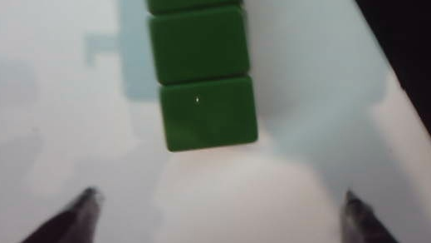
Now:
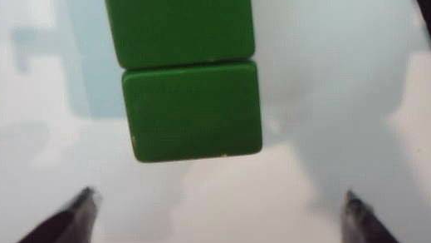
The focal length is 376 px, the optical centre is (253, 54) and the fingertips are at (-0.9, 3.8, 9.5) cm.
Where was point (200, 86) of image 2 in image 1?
[211, 94]
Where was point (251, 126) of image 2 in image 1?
[248, 122]
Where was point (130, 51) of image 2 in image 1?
[165, 71]
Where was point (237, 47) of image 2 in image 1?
[236, 66]
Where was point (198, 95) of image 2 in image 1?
[209, 101]
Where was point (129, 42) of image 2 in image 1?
[163, 65]
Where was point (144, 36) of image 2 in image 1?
[173, 61]
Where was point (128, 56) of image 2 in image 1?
[162, 74]
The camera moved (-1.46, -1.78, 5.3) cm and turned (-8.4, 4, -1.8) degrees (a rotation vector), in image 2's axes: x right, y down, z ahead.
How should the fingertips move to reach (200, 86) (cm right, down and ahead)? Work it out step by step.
Match in image 1: (211, 94)
Lens distortion: small
Without the rotation = (211, 94) rotated by (8.4, -4, 1.8) degrees = (184, 37)
Parallax in y = 37 - 86 = -49 px
Pixels from centre = 37 - 54 = -17 px
Depth = (focal length * move down - pixels from centre * move ahead) / parallax = (376 * (-1.78) - (-17) * 5.3) / (-49) = (-669.28 - (-90.1)) / (-49) = -579.18 / (-49) = 11.8 cm
Right of the camera = (x - centre x) * depth / focal length = (200 - 253) * 11.8 / 376 = -1.7 cm
Down from the camera = (y - centre y) * depth / focal length = (86 - 54) * 11.8 / 376 = 1.0 cm
Offset = (right, down, depth) - fingertips = (-1.7, 1.0, 11.8) - (-0.9, 3.8, 9.5) = (-0.8, -2.8, 2.3) cm
Between the fingers? no
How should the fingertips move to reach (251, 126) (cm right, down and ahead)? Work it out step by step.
Match in image 1: (248, 122)
Lens distortion: small
Without the rotation = (248, 122) rotated by (8.4, -4, 1.8) degrees = (221, 66)
Parallax in y = 66 - 126 = -60 px
Pixels from centre = 66 - 54 = 12 px
Depth = (focal length * move down - pixels from centre * move ahead) / parallax = (376 * (-1.78) - 12 * 5.3) / (-60) = (-669.28 - 63.6) / (-60) = -732.88 / (-60) = 12.2 cm
Right of the camera = (x - centre x) * depth / focal length = (251 - 253) * 12.2 / 376 = -0.1 cm
Down from the camera = (y - centre y) * depth / focal length = (126 - 54) * 12.2 / 376 = 2.3 cm
Offset = (right, down, depth) - fingertips = (-0.1, 2.3, 12.2) - (-0.9, 3.8, 9.5) = (0.8, -1.5, 2.7) cm
Between the fingers? no
